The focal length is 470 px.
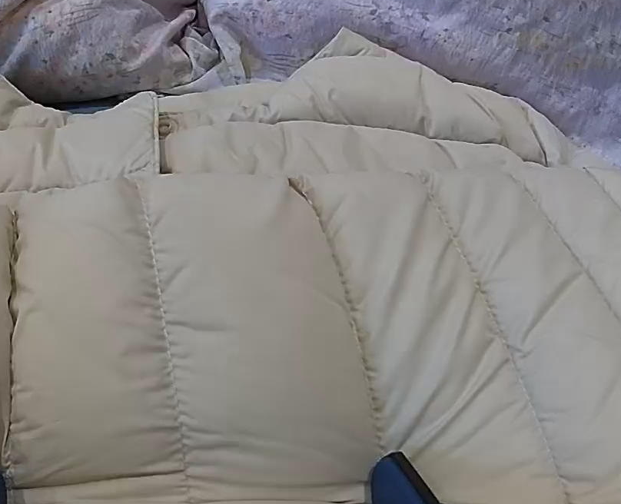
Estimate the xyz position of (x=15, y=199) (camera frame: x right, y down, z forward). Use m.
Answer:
(-0.097, -0.021, 0.137)

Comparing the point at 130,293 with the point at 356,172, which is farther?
the point at 356,172

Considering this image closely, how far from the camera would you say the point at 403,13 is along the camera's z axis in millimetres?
232

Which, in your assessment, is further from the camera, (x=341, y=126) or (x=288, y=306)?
(x=341, y=126)

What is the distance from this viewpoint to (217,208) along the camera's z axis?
0.449ft

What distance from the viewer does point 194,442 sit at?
9.9cm

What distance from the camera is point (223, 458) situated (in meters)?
0.099

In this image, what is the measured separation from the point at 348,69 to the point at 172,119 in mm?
85

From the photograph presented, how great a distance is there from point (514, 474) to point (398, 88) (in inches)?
6.57

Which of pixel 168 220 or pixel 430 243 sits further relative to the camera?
pixel 430 243

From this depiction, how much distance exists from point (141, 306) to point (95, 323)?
0.041ft

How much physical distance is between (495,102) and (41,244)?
0.223 m

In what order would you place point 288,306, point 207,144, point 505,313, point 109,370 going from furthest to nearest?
point 207,144 > point 505,313 > point 288,306 > point 109,370

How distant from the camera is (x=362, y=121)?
202 mm

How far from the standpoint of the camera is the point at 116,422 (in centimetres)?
9.7

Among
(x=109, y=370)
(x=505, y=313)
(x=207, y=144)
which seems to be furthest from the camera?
(x=207, y=144)

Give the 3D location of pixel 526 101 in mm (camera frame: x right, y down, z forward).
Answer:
(131, -92, 252)

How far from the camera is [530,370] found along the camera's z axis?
0.132m

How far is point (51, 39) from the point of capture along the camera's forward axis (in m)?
0.206

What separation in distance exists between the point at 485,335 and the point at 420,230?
0.143 feet

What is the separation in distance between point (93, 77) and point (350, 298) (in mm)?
187

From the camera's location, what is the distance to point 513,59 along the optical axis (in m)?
0.238

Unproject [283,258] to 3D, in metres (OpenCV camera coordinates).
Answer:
(-0.008, 0.002, 0.132)
